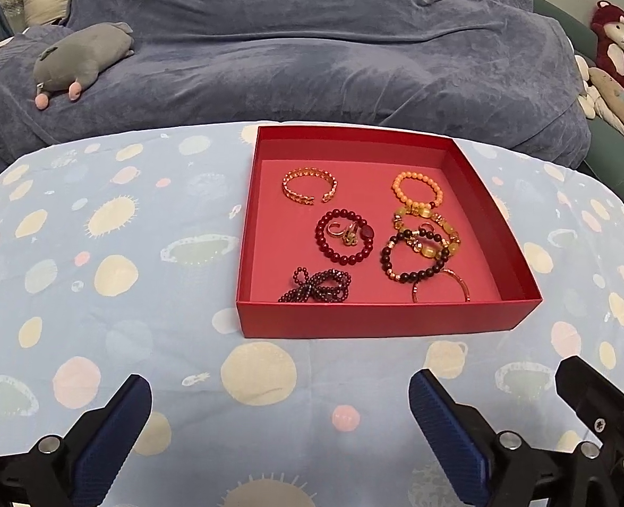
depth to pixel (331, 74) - 78.9 cm.
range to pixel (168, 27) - 97.2 cm.
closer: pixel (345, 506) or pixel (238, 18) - Pixel (345, 506).
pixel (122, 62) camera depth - 85.6 cm.
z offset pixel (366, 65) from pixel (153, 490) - 66.2 cm.
